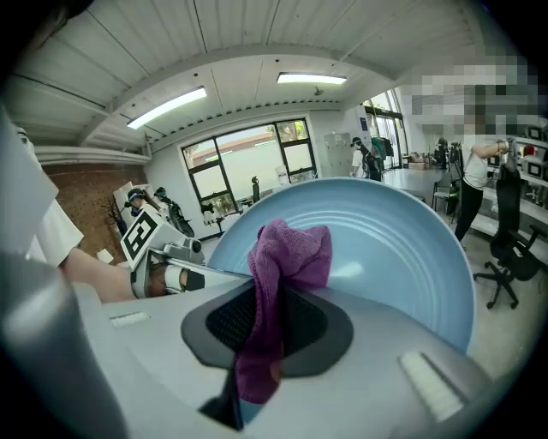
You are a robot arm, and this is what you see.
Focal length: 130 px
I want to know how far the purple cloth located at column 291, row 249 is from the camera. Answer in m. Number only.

0.097

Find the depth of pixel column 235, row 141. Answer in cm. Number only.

309.9

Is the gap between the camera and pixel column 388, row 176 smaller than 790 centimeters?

yes

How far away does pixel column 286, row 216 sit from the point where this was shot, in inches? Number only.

5.1

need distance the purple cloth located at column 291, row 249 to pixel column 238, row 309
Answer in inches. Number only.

2.3

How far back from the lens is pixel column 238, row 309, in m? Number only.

0.074

